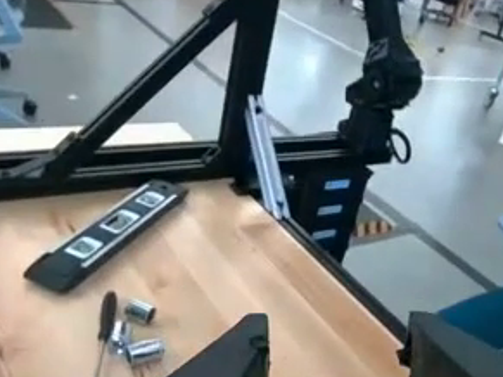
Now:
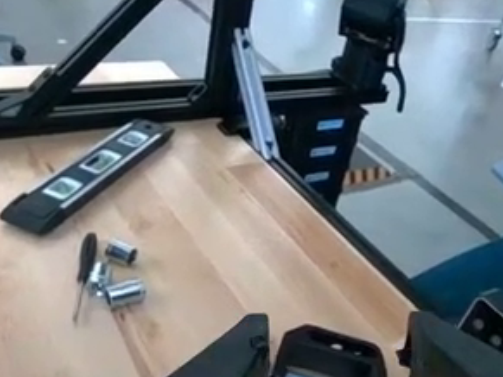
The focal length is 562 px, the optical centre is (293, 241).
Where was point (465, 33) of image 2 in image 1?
[462, 91]
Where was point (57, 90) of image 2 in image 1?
[81, 153]
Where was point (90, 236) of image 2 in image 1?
[110, 294]
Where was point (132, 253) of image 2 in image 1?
[150, 312]
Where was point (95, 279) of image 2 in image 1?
[116, 338]
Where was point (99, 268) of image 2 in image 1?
[119, 327]
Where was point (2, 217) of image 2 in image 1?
[26, 275]
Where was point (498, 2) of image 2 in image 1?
[494, 62]
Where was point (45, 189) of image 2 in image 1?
[67, 248]
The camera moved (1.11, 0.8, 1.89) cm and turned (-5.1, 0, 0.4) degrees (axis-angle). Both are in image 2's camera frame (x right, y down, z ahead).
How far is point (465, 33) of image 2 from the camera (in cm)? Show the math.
Same point in image 1: (462, 91)
Lens distortion: small
Without the rotation = (462, 91) rotated by (5.1, 0, -0.4) degrees = (466, 35)
Shift in y = 35 - 33 = 2 px, too small to triangulate
Estimated depth ~ 429.6 cm
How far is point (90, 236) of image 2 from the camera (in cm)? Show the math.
Same point in image 1: (110, 294)
Lens distortion: small
Without the rotation = (110, 294) rotated by (5.1, 0, -0.4) degrees = (111, 245)
Shift in x = 111 - 90 = 21 px
Pixels from centre = 111 - 293 = -182 px
Depth = (focal length * move right - pixels from centre * move ahead) / shift = (562 * 1.11 - (-182) * 1.89) / 21 = (623.82 - (-343.98)) / 21 = 967.8 / 21 = 46.1 cm
